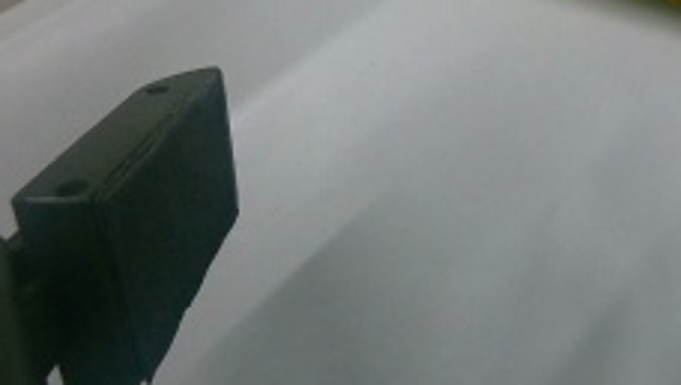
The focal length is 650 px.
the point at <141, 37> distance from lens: 15 centimetres.
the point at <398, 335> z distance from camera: 11 centimetres.
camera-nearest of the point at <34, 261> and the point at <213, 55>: The point at <34, 261>.
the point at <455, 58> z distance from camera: 14 centimetres.
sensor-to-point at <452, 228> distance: 12 centimetres.
